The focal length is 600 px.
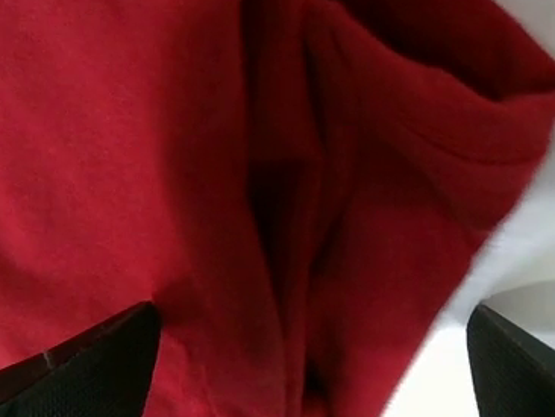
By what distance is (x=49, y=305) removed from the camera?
0.169 meters

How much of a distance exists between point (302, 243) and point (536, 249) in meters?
0.050

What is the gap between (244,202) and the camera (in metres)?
0.120

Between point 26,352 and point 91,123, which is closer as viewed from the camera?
point 91,123

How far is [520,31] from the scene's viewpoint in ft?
0.311

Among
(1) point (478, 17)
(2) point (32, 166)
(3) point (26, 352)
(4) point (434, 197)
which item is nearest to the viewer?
(1) point (478, 17)

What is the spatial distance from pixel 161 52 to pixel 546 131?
0.067m

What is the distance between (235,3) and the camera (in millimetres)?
98

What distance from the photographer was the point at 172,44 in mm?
103

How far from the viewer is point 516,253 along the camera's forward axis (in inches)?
4.92

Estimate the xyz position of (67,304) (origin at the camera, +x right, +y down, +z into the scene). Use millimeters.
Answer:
(-57, 26, 166)

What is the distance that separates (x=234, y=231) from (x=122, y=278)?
4.4cm

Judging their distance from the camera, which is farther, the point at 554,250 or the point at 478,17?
the point at 554,250

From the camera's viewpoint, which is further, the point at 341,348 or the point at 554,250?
the point at 341,348

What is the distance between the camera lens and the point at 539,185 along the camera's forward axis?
0.112 meters

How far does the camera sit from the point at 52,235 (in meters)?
0.156

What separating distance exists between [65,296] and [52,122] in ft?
0.173

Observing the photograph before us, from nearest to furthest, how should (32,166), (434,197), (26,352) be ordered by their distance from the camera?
(434,197) < (32,166) < (26,352)

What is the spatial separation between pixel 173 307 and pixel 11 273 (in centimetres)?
5.5

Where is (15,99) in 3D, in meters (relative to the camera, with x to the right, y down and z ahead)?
(-0.057, -0.024, 0.137)

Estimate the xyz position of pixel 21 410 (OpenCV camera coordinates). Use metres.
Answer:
(-0.037, 0.029, 0.088)

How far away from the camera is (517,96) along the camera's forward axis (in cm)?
9.8
